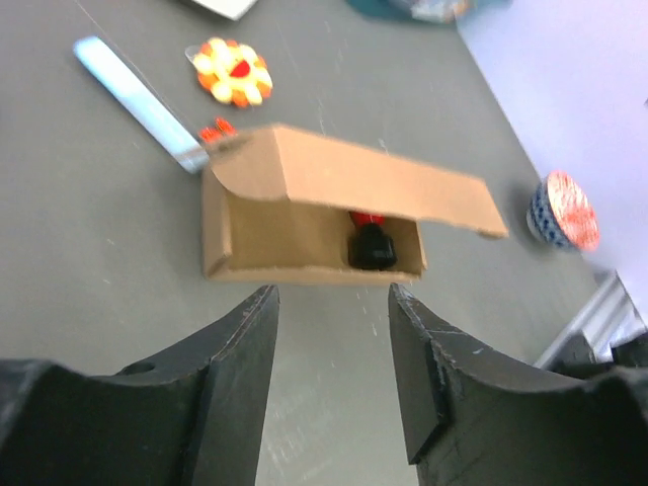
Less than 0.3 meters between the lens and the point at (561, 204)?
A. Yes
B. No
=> B.
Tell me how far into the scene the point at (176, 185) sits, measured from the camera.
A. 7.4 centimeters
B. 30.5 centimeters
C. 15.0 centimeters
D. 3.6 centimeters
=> B.
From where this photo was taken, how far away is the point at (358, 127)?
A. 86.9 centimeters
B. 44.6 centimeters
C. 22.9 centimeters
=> B.
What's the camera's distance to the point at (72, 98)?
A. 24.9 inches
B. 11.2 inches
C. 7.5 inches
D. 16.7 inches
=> B.
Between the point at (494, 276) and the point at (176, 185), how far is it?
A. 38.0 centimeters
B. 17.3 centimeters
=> A.
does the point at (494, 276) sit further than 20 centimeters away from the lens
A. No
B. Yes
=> B.
